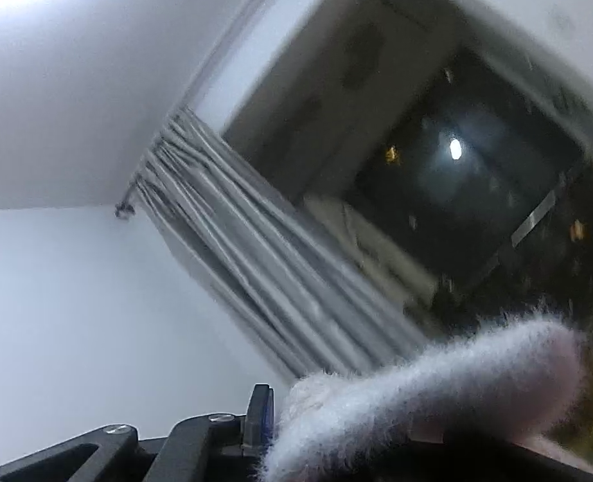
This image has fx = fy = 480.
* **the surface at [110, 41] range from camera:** 169.7 cm.
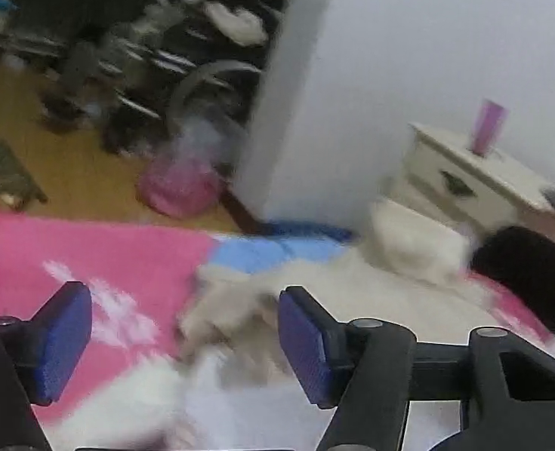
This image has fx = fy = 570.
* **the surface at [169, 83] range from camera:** 201.9 cm.
